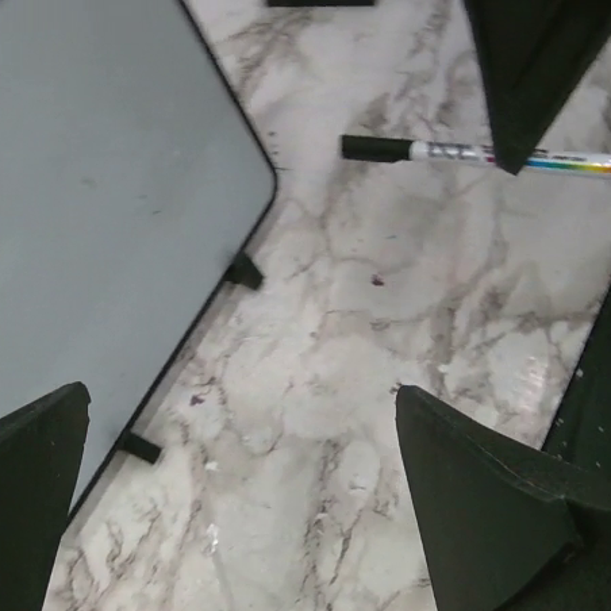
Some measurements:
Query: In image coordinates, is the whiteboard at (x=39, y=222) located right or left of the marker at (x=373, y=149)?
Result: Left.
Query: Would going 120 millimeters forward take the gripper's fingertips beyond the marker at (x=373, y=149)? Return a boolean.
Result: False
